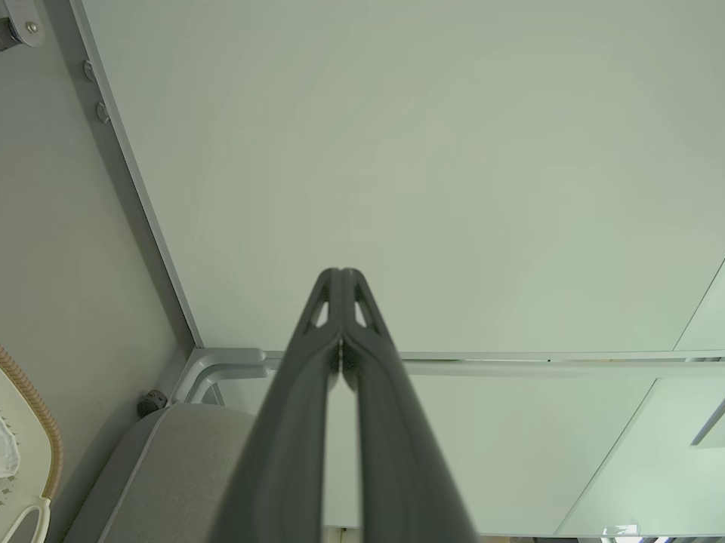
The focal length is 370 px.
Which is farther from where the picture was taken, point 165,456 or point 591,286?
point 591,286

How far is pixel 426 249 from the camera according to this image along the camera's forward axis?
2.437ft

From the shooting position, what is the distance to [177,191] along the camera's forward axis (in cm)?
67.0

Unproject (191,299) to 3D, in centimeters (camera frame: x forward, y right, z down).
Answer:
(82.9, -39.4, 6.4)

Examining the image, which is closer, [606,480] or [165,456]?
[165,456]

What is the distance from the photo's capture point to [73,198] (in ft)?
1.913

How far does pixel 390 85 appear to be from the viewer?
56.5 centimetres

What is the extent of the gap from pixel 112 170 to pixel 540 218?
2.684ft

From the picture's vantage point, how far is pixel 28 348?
1.646 feet

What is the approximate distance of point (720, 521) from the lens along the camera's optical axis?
1.331 metres

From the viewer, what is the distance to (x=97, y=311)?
2.117 ft

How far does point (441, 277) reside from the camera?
2.571ft

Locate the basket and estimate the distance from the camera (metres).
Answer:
(8, 362), 0.333 metres

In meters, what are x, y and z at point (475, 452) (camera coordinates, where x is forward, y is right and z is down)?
(1.115, 0.329, 0.527)

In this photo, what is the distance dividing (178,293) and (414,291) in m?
0.533

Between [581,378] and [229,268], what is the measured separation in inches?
33.59

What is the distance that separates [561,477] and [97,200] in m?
1.443

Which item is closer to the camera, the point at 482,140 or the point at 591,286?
the point at 482,140
